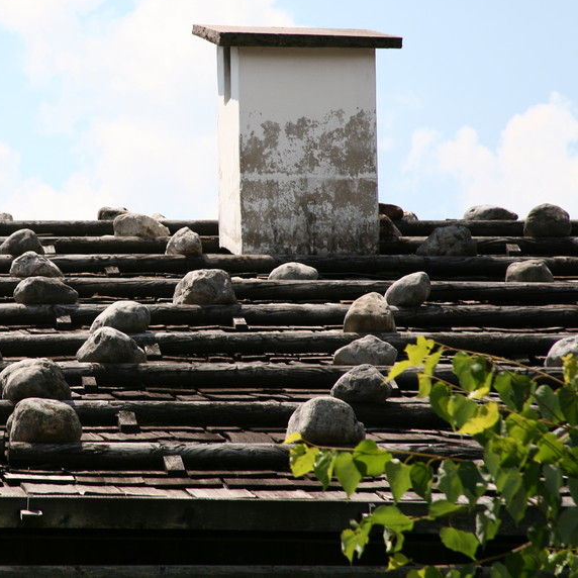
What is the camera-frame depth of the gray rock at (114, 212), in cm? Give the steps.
Opposite edges: (97, 213), (127, 212)
Real span parallel to the image plane ≈ 23.5 cm
Apparent span = sqrt((127 - 97)^2 + (213 - 212)^2) = 30 px
Focal length ≈ 2400 px
Depth = focal length * real span / apparent span = 2400 * 23.5 / 30 = 1880.0 cm
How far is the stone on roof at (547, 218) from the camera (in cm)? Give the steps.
Opposite edges: (524, 220), (571, 220)
Real span parallel to the image plane ≈ 36.6 cm
Apparent span = 571 - 524 = 47 px
Depth = focal length * real span / apparent span = 2400 * 36.6 / 47 = 1868.9 cm
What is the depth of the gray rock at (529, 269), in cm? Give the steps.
Opposite edges: (504, 275), (553, 275)
Real span parallel to the image plane ≈ 33.7 cm
Apparent span = 553 - 504 = 49 px
Depth = focal length * real span / apparent span = 2400 * 33.7 / 49 = 1650.6 cm
